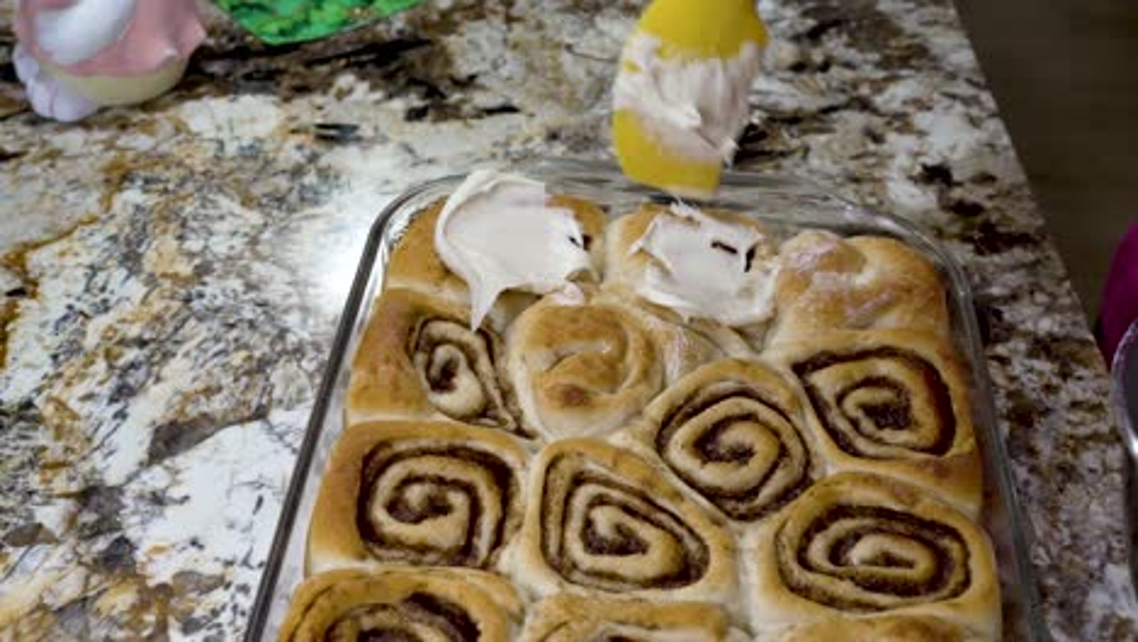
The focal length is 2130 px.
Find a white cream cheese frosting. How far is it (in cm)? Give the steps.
Position in the image: (506, 239)
Opposite edges: (438, 220), (589, 263)
Size in the image = √((589 − 438)² + (263 − 220)²) = 157 px
Actual size ≈ 6.1 cm
Depth = focal length × actual size / size in the image = 2130 × 6.1 / 157 = 82.8 cm
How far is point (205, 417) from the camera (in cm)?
82.7
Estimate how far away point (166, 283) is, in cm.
88.5
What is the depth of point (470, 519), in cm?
74.0
